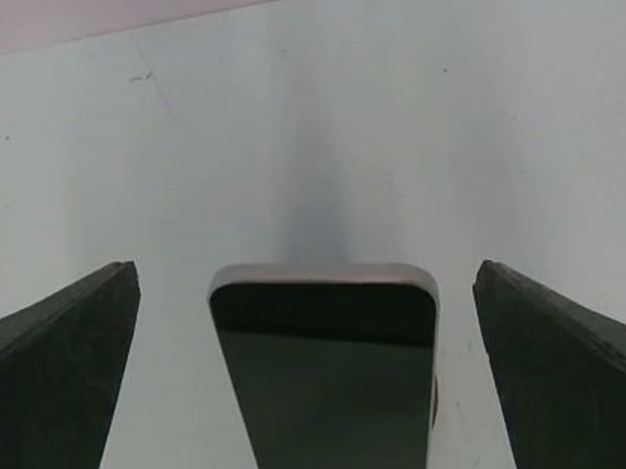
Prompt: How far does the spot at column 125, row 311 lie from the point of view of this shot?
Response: about 143 mm

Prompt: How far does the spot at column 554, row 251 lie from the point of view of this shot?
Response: about 332 mm

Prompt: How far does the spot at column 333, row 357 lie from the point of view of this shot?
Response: about 197 mm

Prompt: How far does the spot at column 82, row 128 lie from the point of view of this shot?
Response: about 375 mm

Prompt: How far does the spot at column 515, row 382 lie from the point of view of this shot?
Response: about 125 mm

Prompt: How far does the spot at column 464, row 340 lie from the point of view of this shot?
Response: about 325 mm

